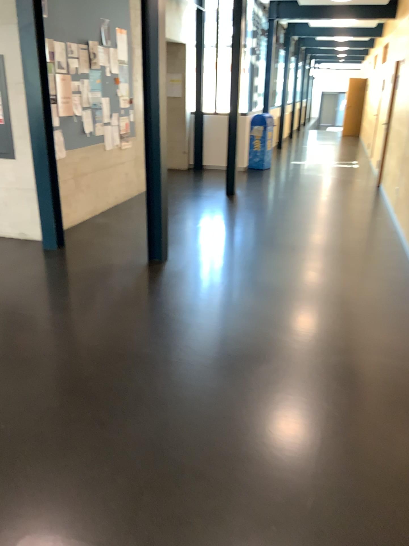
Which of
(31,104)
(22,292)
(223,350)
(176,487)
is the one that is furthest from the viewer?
(31,104)

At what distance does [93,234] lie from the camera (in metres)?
4.95

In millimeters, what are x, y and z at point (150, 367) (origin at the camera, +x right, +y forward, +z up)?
(-314, 2697, -555)

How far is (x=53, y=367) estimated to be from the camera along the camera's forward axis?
2.66 meters

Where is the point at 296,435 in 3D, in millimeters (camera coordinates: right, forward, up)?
(436, 2182, -773)

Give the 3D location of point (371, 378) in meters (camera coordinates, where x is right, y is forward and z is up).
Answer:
(0.95, 2.63, -0.60)

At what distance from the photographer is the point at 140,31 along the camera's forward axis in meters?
3.74

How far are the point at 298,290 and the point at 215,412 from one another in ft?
5.59

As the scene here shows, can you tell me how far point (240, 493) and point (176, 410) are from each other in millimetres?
589

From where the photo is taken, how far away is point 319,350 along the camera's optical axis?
114 inches

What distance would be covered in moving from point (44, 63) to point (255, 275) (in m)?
2.68

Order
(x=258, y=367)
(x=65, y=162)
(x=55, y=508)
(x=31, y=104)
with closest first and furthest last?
(x=55, y=508) → (x=258, y=367) → (x=31, y=104) → (x=65, y=162)

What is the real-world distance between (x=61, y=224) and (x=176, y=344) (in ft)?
7.64

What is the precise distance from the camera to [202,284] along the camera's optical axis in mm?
3856

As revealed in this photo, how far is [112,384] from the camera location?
2.52 metres

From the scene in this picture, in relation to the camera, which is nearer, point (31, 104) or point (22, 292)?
point (22, 292)

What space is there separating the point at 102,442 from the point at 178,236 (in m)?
3.09

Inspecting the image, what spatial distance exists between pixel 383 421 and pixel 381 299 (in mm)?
1548

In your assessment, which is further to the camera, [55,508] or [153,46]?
[153,46]

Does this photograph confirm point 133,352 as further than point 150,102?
No

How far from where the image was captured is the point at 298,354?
2.86 m

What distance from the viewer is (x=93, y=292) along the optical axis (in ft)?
12.0

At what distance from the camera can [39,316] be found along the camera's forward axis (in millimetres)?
3250
